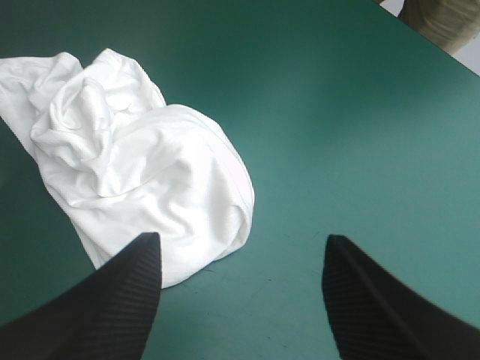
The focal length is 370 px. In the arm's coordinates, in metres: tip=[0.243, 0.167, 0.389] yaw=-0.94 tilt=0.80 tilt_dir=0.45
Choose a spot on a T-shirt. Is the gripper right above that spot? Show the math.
T-shirt: at (143, 172)
Going straight down, the gripper lands at: (186, 306)
Offset right in the image ~ -0.058 m
Offset up in the image ~ 0.129 m
Image right, in the arm's axes = (cos(yaw), sin(yaw)) = (cos(-0.94), sin(-0.94)) = (0.590, -0.808)
Image up, in the arm's axes = (-sin(yaw), cos(yaw)) = (0.808, 0.590)
Move = offset right * image right + offset up * image up = -0.058 * (0.590, -0.808) + 0.129 * (0.808, 0.590) = (0.070, 0.123) m
Goal = tip + move = (0.243, 0.167) + (0.070, 0.123) = (0.313, 0.290) m
Distance to move = sqrt(0.070**2 + 0.123**2) = 0.142 m
Lined up (within 0.02 m)? 0.142 >= 0.02, so no
